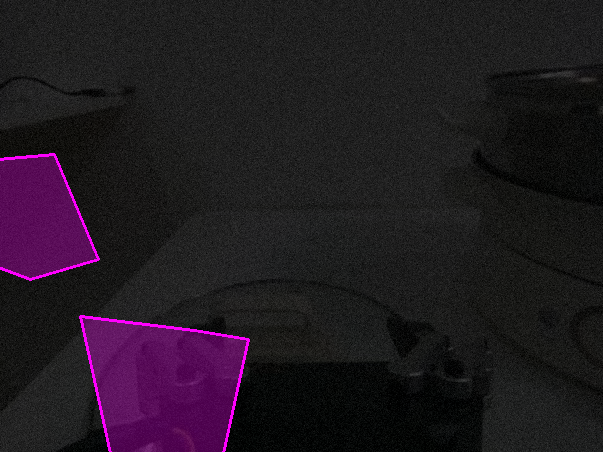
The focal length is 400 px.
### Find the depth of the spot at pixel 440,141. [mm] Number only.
645

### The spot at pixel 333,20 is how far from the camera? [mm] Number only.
595

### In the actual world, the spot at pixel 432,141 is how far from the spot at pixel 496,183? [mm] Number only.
344

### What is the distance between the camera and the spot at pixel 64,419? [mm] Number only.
306

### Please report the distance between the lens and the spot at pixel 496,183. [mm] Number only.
321

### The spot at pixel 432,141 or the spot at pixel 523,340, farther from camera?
spot at pixel 432,141

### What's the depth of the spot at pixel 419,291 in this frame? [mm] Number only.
450

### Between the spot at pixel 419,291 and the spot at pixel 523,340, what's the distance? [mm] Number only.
137

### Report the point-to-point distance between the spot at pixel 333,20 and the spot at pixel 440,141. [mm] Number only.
246

